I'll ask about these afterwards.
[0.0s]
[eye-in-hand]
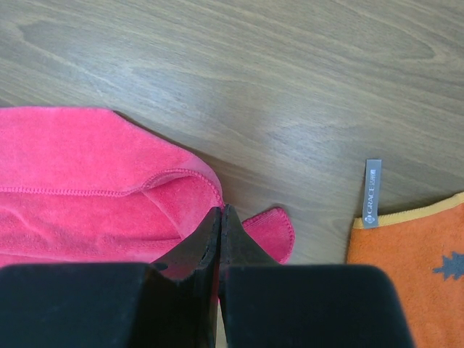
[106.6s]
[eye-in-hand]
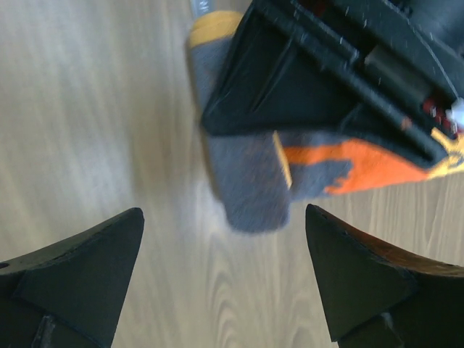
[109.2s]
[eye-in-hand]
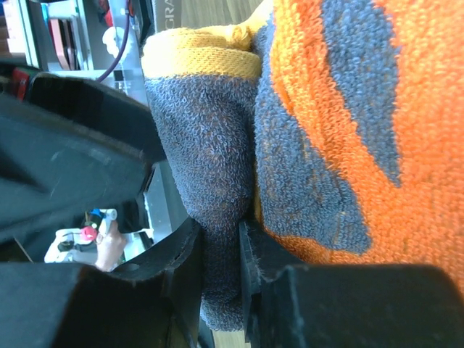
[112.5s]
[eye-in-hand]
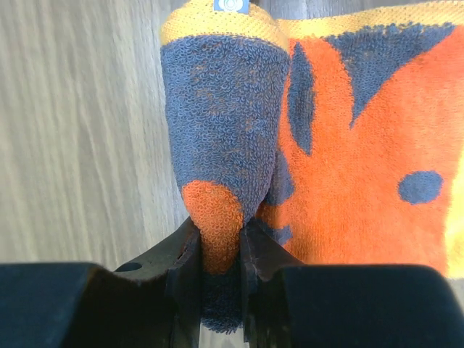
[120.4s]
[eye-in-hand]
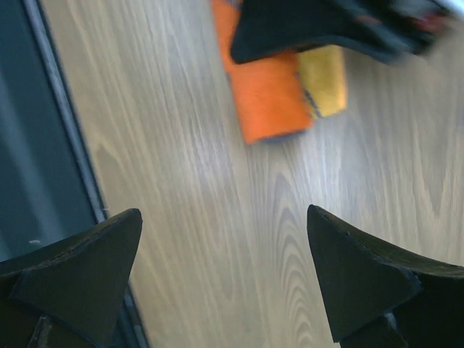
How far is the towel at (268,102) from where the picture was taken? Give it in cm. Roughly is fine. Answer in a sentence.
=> I'd estimate 20 centimetres.
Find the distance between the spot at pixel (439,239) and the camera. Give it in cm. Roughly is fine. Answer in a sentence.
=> It's about 26 centimetres away.
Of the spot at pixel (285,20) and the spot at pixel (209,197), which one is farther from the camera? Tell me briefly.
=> Looks like the spot at pixel (209,197).
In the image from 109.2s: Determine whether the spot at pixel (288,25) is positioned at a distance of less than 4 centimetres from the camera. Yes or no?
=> no
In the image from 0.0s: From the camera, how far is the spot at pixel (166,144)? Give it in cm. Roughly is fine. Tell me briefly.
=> Close to 25 centimetres.
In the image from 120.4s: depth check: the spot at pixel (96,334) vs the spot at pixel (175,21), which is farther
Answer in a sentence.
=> That would be the spot at pixel (175,21).
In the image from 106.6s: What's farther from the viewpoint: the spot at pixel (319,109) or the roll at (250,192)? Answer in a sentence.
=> The roll at (250,192) is the farther one.
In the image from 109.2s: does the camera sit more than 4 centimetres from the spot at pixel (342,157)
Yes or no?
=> yes
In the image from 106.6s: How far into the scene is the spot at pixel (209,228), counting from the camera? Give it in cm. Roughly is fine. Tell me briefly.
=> Estimated at 22 centimetres.
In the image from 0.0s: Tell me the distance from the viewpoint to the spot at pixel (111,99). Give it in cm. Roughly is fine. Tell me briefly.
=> Estimated at 26 centimetres.
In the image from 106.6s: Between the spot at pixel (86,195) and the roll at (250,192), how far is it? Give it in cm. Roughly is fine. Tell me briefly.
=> About 11 centimetres apart.
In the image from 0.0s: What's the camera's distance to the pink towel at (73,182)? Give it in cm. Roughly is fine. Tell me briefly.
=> Maybe 26 centimetres.
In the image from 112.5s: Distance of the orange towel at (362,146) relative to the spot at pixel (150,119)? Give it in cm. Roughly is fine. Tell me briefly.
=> Straight line: 11 centimetres.
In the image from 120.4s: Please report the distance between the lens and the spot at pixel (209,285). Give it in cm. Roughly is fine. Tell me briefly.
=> 32 centimetres or so.
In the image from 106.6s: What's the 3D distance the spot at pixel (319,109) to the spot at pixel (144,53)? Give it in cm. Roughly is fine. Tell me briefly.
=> About 12 centimetres apart.
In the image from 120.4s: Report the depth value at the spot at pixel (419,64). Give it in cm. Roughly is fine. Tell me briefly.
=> Somewhere near 22 centimetres.
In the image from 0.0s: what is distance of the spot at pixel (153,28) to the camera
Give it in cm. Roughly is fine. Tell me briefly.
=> Approximately 24 centimetres.
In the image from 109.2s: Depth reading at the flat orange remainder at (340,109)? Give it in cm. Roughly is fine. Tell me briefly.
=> Maybe 8 centimetres.
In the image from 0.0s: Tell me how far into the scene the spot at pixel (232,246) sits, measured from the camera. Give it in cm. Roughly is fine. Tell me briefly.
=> 9 centimetres from the camera.
